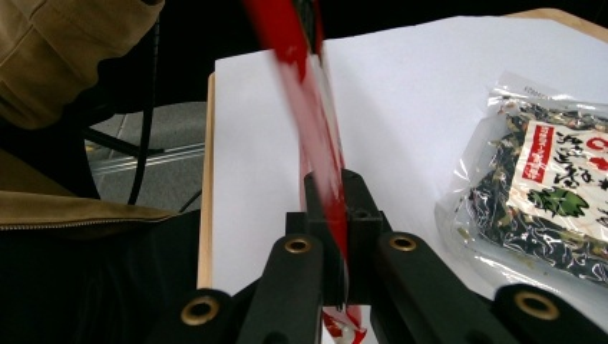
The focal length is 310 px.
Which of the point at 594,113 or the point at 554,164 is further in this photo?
the point at 594,113

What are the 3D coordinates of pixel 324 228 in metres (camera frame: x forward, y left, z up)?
(0.078, -0.005, -0.014)

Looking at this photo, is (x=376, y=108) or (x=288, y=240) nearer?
(x=288, y=240)

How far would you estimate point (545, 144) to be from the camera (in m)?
0.259

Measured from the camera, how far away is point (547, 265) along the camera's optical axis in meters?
0.192

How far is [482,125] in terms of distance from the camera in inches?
11.54

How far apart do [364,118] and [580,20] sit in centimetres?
42.3

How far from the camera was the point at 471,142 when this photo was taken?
291 millimetres

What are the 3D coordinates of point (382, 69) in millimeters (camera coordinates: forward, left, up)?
(406, -102, 134)

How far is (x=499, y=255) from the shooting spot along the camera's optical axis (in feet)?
0.644

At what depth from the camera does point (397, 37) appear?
0.466 m

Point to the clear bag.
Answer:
[545,194]

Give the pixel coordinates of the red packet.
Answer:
[316,136]

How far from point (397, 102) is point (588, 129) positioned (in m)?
0.169

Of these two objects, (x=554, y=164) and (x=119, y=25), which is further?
(x=119, y=25)

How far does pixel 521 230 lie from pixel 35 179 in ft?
1.507

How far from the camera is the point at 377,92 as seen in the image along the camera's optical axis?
1.212 feet

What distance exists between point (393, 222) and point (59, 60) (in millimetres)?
345

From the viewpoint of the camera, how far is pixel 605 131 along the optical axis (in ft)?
0.868
